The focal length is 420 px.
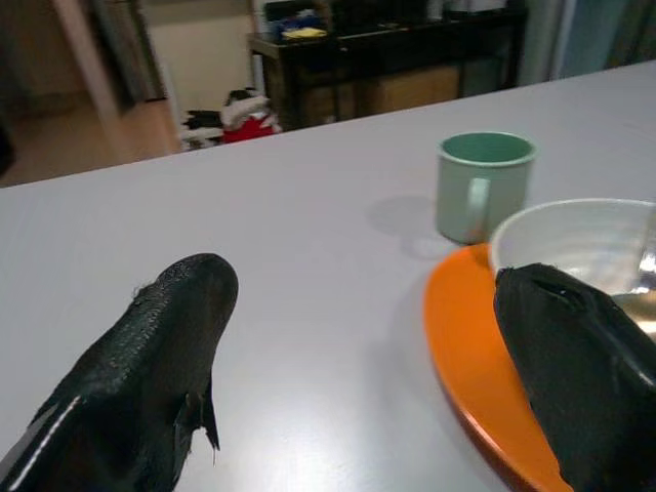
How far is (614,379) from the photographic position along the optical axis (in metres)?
0.06

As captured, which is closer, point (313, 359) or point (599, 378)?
point (599, 378)

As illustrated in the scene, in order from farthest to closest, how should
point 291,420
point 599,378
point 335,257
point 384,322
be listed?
point 335,257 → point 384,322 → point 291,420 → point 599,378

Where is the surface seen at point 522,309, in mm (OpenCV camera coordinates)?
(40, 13, 88)

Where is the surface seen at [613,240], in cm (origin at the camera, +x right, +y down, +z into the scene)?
(18.0, -0.5, 26.7)

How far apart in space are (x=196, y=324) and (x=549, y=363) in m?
0.07

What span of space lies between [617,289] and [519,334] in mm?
207

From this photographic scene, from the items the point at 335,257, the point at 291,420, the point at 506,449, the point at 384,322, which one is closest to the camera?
the point at 506,449

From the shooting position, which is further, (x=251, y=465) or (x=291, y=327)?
(x=291, y=327)

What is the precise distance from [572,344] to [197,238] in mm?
380

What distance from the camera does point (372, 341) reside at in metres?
0.28

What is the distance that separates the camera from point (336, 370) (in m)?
0.26

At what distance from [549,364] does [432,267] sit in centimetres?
26.4

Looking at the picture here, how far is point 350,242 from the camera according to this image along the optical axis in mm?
381

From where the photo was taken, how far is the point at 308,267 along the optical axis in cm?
35.4

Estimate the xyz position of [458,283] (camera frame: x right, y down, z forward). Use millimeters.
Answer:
(90, 25, 297)

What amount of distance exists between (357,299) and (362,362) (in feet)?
0.20

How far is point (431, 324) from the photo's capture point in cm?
26.4

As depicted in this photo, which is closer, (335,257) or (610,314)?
(610,314)

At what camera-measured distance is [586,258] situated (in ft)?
0.88

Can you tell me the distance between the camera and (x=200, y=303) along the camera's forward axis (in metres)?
0.08

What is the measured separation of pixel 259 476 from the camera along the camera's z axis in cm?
21.0

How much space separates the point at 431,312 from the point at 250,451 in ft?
0.44
